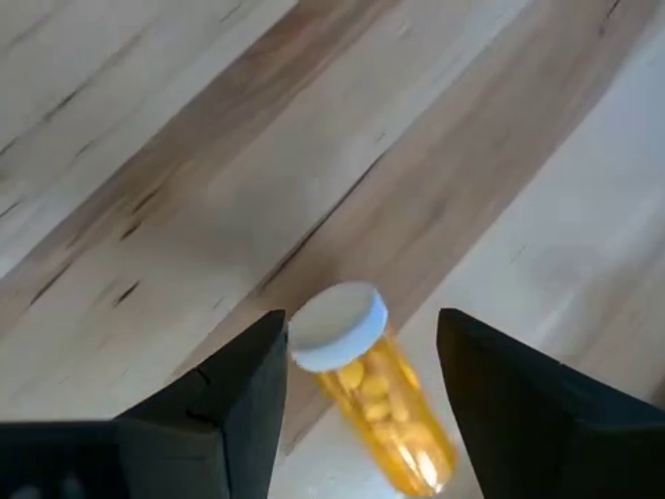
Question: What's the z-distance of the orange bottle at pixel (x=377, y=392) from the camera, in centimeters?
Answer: 11.8 cm.

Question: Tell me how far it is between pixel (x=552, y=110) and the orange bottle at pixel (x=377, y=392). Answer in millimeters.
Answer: They're about 108 mm apart.

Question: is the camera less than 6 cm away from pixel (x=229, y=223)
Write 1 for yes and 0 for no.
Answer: 0

